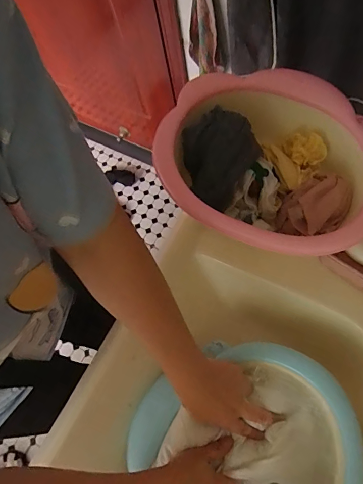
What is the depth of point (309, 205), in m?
0.502
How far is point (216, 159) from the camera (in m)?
0.491
